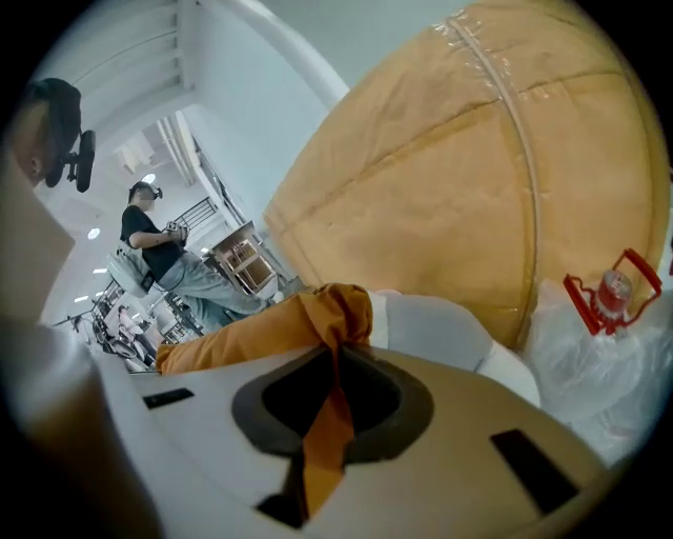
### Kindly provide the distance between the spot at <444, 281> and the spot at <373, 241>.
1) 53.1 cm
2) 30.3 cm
2) 30.3 cm

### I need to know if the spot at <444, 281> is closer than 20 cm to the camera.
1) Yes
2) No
2) No

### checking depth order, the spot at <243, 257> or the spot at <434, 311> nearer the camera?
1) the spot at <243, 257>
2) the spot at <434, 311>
2) the spot at <434, 311>

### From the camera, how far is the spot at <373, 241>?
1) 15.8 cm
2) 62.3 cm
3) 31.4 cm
2) 62.3 cm

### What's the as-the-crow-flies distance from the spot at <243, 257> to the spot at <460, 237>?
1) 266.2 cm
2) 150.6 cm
1) 266.2 cm

